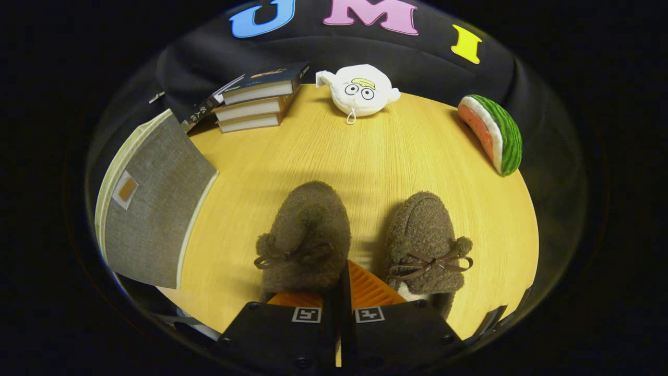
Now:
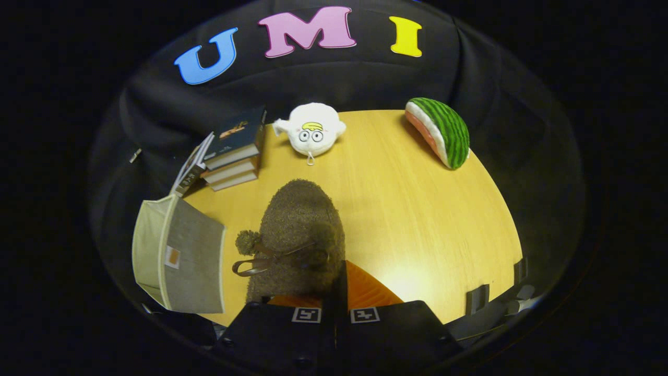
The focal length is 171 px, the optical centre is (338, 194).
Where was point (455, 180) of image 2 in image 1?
[503, 187]
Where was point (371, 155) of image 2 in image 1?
[422, 133]
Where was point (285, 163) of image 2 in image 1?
[317, 117]
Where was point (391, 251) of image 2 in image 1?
hidden
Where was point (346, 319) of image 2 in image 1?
on the gripper
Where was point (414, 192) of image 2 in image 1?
[466, 185]
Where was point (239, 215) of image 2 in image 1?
[240, 163]
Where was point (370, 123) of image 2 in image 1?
[420, 106]
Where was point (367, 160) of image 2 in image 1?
[418, 136]
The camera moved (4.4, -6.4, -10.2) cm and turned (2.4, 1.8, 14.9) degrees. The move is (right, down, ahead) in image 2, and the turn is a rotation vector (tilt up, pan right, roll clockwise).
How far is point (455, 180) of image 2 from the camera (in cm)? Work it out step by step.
Same point in image 1: (503, 187)
Lens distortion: too large to triangulate
Depth by eye ≈ 36.9 cm
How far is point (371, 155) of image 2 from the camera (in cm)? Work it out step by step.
Same point in image 1: (422, 133)
Lens distortion: too large to triangulate
Depth by eye ≈ 44.4 cm
